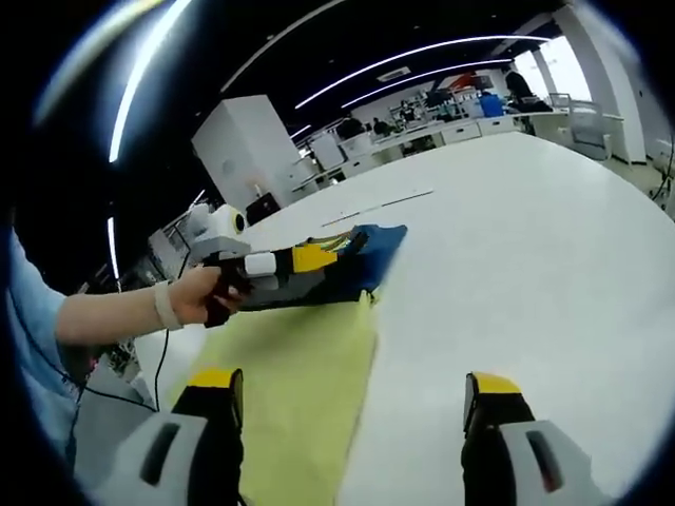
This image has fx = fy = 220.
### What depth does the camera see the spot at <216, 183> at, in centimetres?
Looks like 263 centimetres.

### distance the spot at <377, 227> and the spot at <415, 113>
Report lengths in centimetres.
Looks like 547 centimetres.

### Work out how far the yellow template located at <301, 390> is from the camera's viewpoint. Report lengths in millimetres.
Depth: 170 millimetres.

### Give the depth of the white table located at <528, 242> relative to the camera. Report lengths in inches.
7 inches from the camera.

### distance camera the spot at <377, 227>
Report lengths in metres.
0.38 metres.

